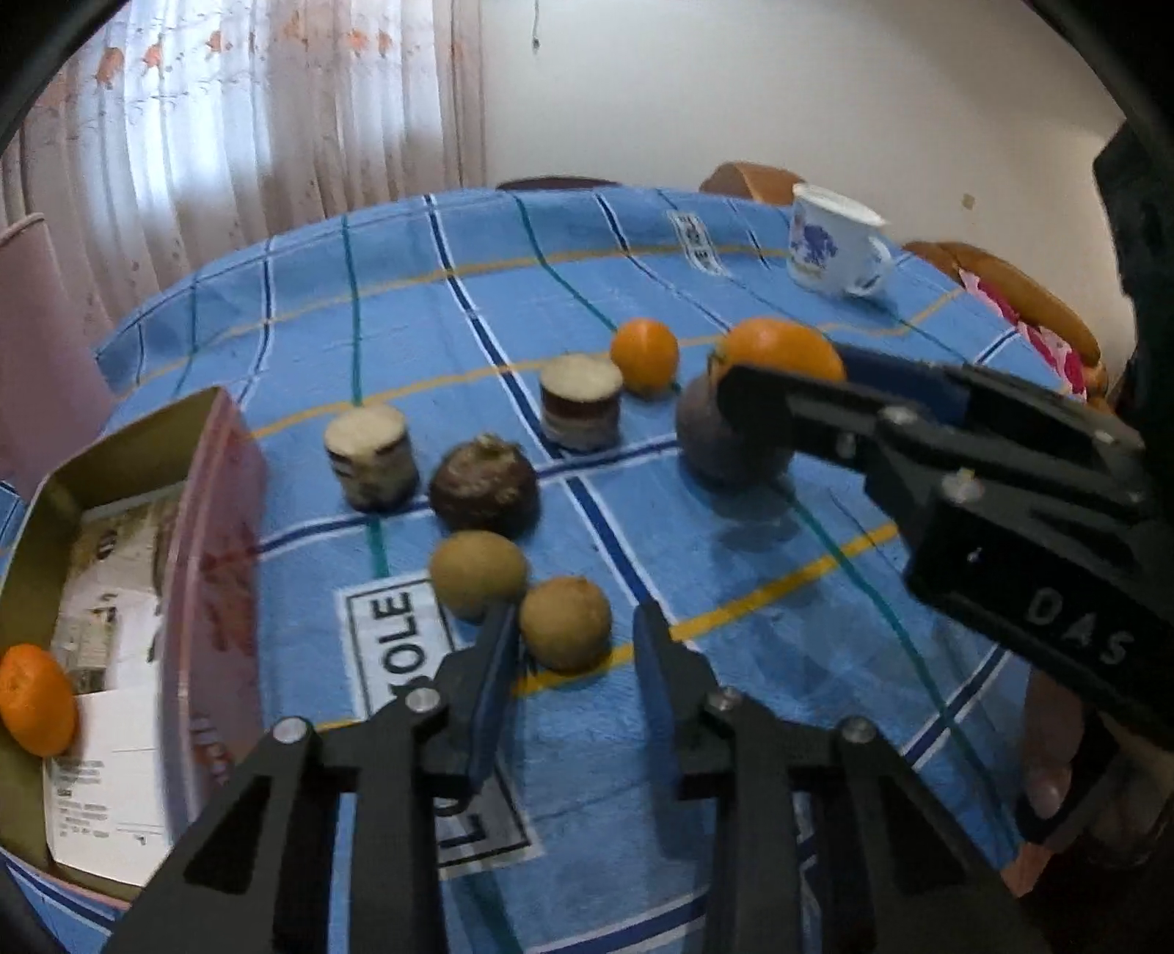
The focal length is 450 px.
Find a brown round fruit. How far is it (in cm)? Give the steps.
Pixel: (564, 617)
Endpoints: (519, 624), (611, 624)
Apparent span = 611 - 519 = 92 px
Real span ~ 2.4 cm
Depth = focal length * real span / apparent span = 450 * 2.4 / 92 = 11.7 cm
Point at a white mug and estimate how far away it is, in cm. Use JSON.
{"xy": [837, 249], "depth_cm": 31.8}
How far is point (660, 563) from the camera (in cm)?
15.0
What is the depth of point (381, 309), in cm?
28.5
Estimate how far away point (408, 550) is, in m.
0.15
